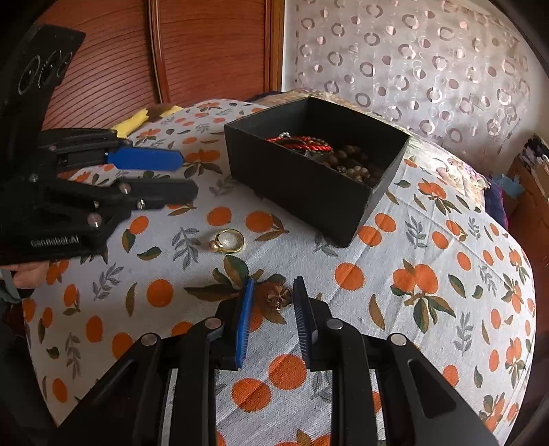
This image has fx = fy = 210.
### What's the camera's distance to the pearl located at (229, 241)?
6.0 inches.

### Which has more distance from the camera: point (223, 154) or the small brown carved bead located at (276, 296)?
Point (223, 154).

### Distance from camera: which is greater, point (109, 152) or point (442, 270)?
Point (442, 270).

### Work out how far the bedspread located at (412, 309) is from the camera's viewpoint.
4.6 inches.

